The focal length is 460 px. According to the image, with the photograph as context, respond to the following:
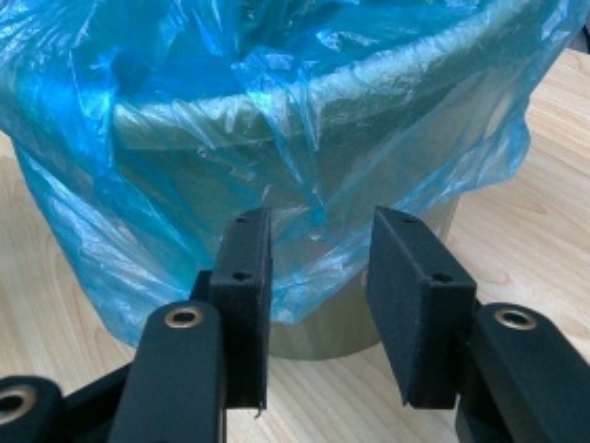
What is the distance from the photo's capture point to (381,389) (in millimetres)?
257

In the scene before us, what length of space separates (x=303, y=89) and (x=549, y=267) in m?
0.24

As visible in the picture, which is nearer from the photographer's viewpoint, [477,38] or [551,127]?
[477,38]

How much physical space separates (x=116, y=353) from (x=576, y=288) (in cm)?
29.0

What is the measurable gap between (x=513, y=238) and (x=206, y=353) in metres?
0.29

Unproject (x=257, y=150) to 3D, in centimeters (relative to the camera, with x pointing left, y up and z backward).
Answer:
(1.1, 2.0, -12.7)

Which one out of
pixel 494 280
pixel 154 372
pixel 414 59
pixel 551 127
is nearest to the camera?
pixel 154 372

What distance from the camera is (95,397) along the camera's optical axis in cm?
6.4

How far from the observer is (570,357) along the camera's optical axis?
0.205 feet

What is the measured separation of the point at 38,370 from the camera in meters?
0.29

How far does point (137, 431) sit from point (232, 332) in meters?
0.03

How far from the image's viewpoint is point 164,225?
141 mm

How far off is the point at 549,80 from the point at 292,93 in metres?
0.38

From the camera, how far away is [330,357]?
271 millimetres

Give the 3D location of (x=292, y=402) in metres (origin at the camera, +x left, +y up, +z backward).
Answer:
(0.001, -0.103, -0.259)

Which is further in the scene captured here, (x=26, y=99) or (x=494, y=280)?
(x=494, y=280)

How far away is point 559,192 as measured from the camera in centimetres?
32.9

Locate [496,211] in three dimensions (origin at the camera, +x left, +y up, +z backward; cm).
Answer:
(-14.1, 0.7, -32.6)

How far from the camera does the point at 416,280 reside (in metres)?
0.08

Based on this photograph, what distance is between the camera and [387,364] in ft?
0.87

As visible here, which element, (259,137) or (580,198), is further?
(580,198)

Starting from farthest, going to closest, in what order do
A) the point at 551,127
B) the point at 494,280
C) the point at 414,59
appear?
the point at 551,127 > the point at 494,280 > the point at 414,59

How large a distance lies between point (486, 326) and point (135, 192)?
0.10 meters
